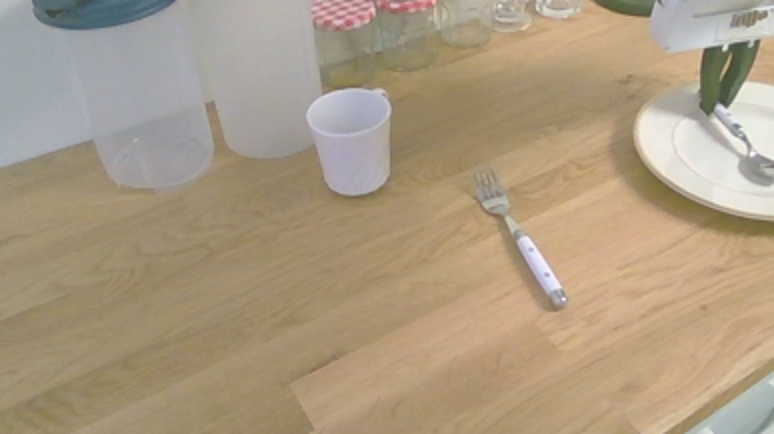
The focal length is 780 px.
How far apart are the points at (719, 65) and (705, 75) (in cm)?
2.9
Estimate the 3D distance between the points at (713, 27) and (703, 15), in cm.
2.0
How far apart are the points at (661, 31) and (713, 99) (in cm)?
13.2
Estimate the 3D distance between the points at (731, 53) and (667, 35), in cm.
9.5
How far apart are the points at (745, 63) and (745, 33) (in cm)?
4.7
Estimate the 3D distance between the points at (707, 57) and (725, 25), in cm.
5.7
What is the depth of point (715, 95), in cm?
86.1
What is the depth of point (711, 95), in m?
0.863
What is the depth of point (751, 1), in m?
0.786
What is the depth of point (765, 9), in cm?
79.4
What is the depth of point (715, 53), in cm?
82.2
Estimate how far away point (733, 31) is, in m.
0.800
